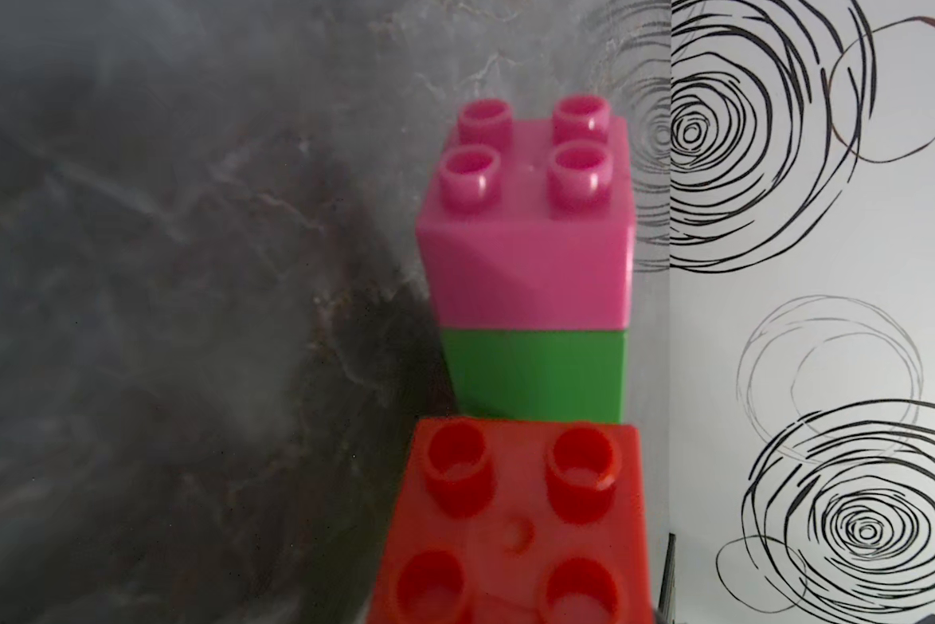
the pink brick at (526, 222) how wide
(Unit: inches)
About 1.1 inches, judging by the image.
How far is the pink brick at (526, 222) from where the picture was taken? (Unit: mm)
Estimated at 70 millimeters.
